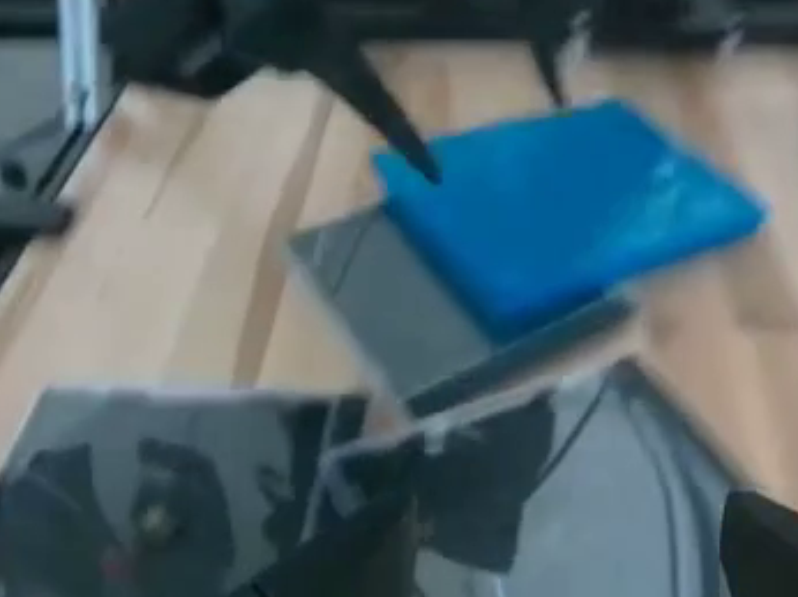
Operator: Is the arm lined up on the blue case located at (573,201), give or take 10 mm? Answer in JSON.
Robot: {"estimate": false}
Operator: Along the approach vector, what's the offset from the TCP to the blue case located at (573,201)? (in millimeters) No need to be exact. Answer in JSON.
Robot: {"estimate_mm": 298}
